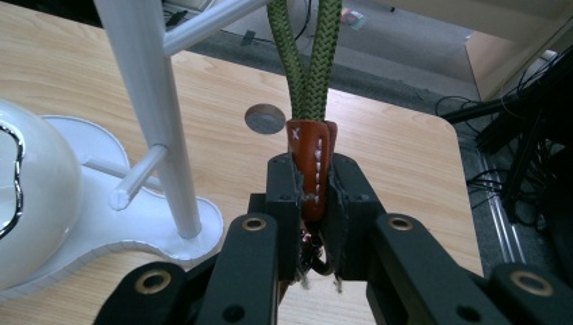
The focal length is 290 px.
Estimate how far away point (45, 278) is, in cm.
21.5
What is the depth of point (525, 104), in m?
1.051
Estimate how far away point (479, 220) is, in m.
1.087
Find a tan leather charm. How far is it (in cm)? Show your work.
Position in the image: (311, 133)
Opposite edges: (312, 121), (312, 220)
Size in pixels = 220 - 121 = 99 px
True size ≈ 3.1 cm
Distance from the camera = focal length * true size / size in pixels = 290 * 3.1 / 99 = 9.1 cm
